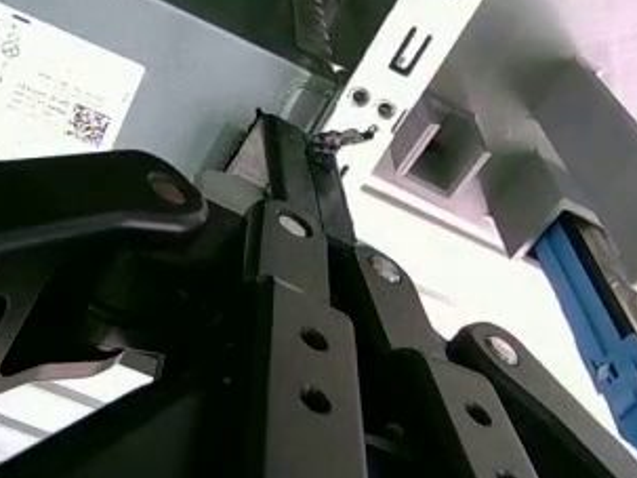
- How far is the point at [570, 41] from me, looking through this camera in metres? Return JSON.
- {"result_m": 0.371}
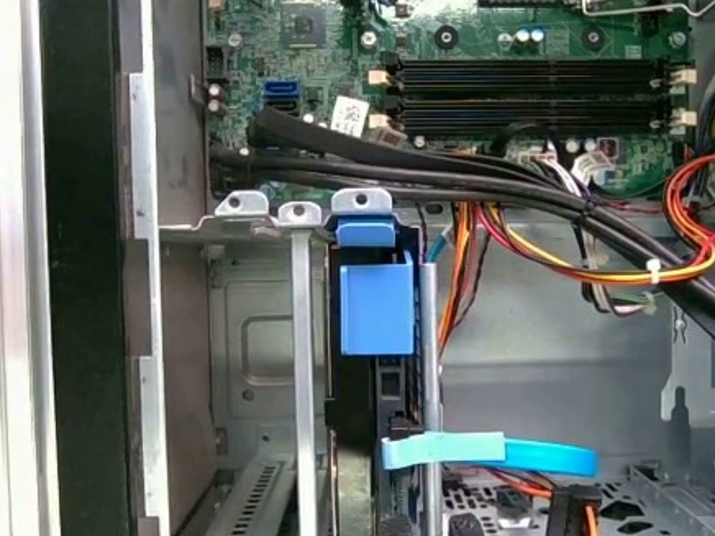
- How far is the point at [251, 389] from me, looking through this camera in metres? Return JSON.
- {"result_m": 0.342}
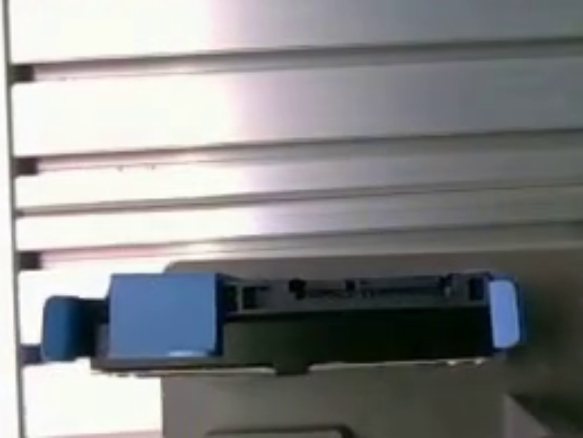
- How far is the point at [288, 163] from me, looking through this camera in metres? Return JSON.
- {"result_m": 0.387}
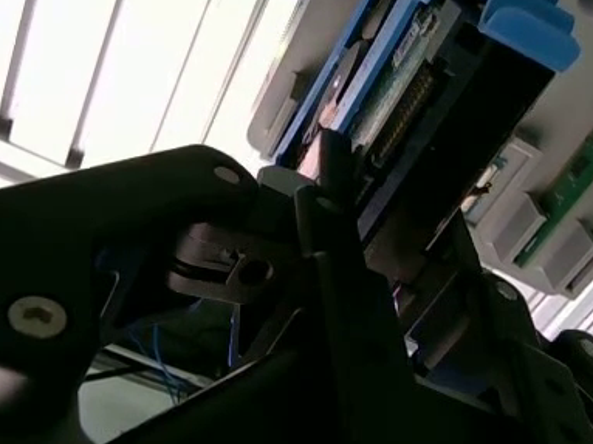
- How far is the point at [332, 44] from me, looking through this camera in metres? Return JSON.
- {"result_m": 0.294}
